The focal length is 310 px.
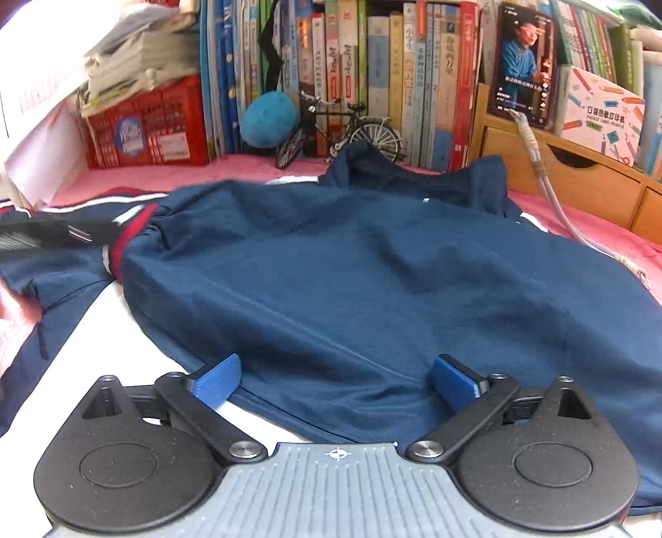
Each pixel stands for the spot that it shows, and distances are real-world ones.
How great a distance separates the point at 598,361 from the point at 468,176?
19.6 cm

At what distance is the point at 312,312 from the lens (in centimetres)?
16.7

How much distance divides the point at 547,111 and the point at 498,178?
6.36 inches

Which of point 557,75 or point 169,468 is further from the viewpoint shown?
point 557,75

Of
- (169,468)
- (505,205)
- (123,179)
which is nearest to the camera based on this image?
(169,468)

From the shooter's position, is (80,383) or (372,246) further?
(372,246)

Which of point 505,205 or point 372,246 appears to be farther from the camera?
point 505,205

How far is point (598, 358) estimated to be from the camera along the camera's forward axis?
11.8cm

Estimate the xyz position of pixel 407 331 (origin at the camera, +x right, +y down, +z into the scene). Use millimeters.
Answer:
(37, 24, 162)

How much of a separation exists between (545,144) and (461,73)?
0.413 ft

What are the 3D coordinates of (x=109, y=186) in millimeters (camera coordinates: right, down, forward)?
(-378, -164, 390)

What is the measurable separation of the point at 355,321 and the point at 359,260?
0.160 ft

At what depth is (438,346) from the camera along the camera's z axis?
155mm

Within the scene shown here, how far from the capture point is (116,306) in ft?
0.567

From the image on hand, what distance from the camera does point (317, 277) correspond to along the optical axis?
0.188 meters

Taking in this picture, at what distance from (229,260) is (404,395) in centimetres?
13.4

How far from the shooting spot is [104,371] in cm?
13.4

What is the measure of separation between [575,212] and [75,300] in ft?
1.662

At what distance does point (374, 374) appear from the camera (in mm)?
139

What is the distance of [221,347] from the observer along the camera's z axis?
0.489ft

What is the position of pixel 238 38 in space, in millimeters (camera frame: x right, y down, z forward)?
(-129, -322, 294)

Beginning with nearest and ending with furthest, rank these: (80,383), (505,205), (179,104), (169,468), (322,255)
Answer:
(169,468) < (80,383) < (322,255) < (505,205) < (179,104)

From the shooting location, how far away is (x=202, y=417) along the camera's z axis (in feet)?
0.223
